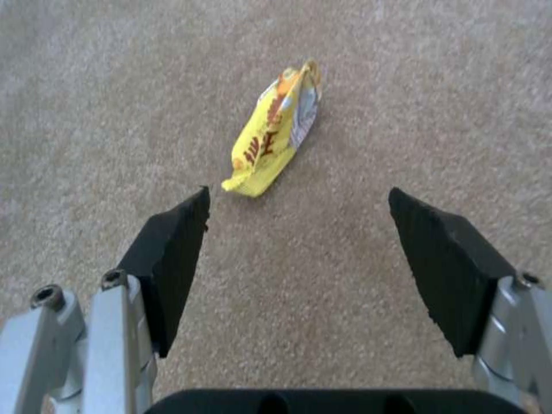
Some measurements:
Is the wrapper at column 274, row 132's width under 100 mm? Yes.
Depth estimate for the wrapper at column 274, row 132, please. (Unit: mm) 220 mm.
